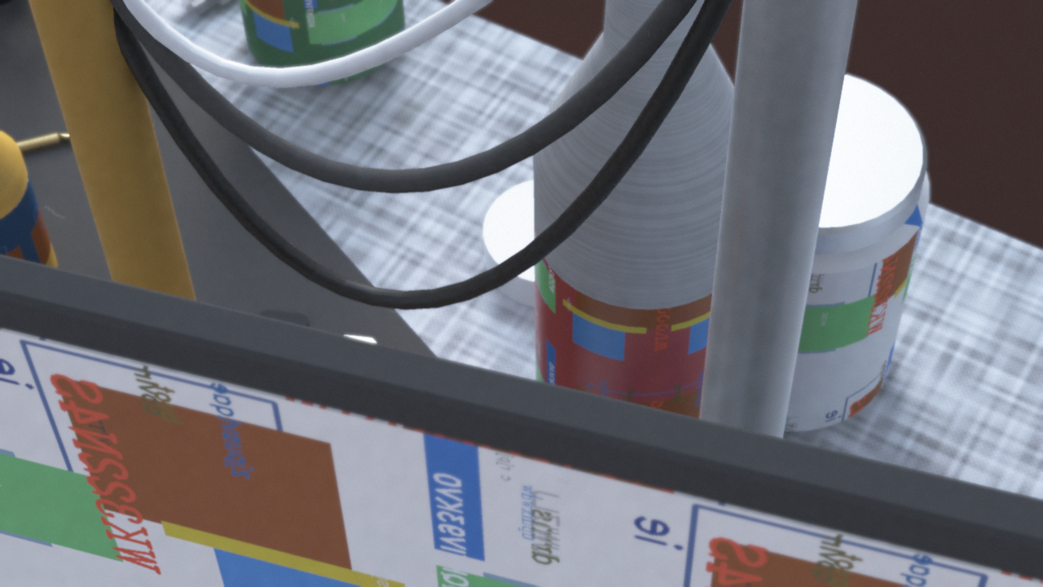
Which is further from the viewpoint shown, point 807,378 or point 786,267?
point 807,378

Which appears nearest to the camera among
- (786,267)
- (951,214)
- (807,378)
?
(786,267)

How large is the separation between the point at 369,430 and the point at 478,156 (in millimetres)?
241

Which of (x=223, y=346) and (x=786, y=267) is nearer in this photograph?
(x=223, y=346)

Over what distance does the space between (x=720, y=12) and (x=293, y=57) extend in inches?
18.34

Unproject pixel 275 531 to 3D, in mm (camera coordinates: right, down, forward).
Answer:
(-42, 40, 325)

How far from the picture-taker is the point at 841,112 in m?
0.720

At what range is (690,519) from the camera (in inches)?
11.16

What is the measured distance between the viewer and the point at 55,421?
1.041 feet

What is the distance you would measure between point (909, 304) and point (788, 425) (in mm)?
91

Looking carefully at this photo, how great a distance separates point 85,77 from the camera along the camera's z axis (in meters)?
0.531

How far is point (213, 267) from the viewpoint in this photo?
844 millimetres

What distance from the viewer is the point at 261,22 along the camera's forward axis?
0.882 metres

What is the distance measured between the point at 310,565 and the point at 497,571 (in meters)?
0.037

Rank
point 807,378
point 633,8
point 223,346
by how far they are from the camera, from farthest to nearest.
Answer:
point 807,378 > point 633,8 > point 223,346

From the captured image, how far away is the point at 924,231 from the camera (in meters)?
0.851

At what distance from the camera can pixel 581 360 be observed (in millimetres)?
675

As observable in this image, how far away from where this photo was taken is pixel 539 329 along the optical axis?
0.696 metres

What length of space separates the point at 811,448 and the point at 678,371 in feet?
1.307

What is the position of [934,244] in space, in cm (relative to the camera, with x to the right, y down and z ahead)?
(18.2, -2.2, 84.7)

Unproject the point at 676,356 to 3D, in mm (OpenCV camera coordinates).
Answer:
(54, 22, 664)

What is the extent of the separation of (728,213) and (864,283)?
22.5cm
